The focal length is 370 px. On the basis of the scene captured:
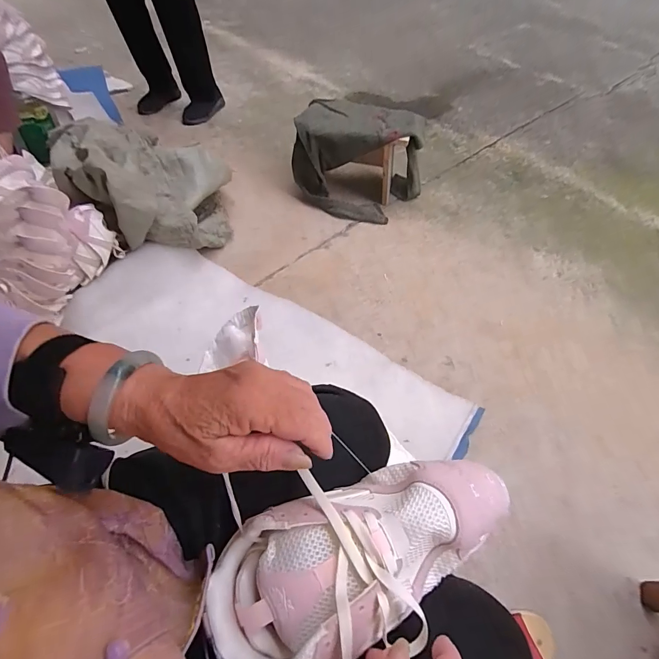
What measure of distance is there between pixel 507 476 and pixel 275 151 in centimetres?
147.7

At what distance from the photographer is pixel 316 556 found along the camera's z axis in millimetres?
266

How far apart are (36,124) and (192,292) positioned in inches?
30.69

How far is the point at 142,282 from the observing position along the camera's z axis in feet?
3.42

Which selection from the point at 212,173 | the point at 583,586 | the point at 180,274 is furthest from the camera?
the point at 212,173

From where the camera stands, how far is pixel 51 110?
3.933ft

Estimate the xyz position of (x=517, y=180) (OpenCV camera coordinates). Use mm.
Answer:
(717, -567, 1513)

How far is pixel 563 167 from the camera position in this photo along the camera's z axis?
1.58 m

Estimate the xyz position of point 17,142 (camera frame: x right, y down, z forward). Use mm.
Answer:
(-1006, -597, 1188)

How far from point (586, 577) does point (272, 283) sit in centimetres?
97.0

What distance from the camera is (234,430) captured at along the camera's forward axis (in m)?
0.21

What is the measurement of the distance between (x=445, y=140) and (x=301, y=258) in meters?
0.98

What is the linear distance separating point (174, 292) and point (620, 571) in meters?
1.18

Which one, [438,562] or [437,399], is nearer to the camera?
[438,562]

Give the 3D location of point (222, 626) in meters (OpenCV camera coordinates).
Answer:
(-0.077, 0.214, 0.253)

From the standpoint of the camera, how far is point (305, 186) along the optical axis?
131.3 cm

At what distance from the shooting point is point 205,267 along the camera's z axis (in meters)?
1.08

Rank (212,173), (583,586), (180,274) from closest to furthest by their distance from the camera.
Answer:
(583,586) < (180,274) < (212,173)

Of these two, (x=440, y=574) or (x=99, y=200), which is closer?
(x=440, y=574)

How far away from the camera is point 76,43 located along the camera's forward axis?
1980 millimetres

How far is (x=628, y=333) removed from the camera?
1.07 m

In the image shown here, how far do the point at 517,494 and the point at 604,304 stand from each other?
26.73 inches
